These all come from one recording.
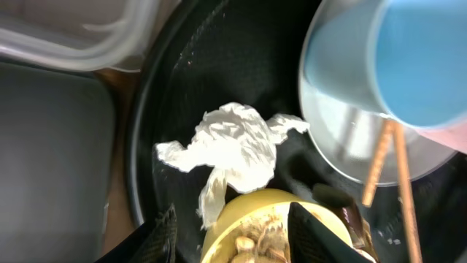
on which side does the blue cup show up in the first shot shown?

right

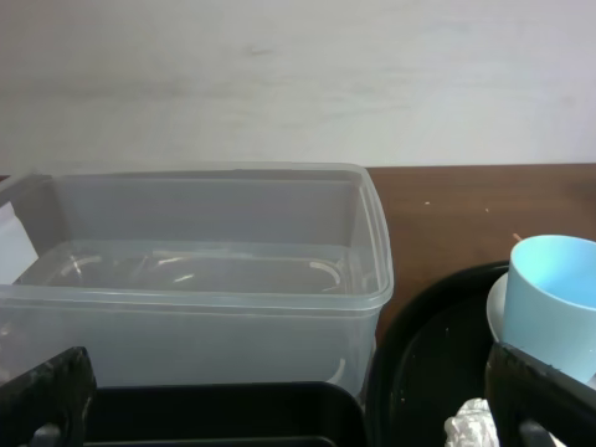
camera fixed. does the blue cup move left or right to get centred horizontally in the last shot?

left

